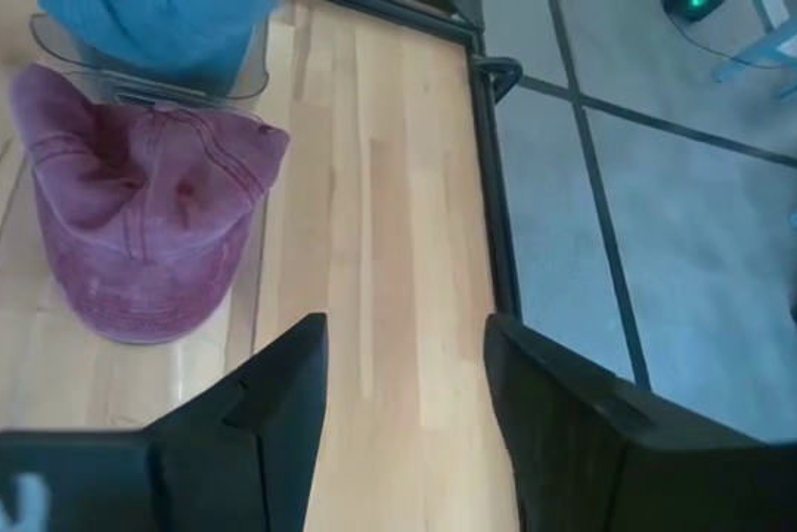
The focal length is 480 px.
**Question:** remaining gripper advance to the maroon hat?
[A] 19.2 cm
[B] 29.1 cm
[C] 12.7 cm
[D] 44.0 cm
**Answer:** A

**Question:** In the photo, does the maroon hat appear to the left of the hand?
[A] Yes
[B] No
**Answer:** A

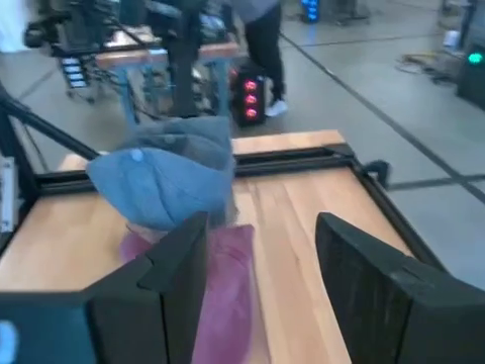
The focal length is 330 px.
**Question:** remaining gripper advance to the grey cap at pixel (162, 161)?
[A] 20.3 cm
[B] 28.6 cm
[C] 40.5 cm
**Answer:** B

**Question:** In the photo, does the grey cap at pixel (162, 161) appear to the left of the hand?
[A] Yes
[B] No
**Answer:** A

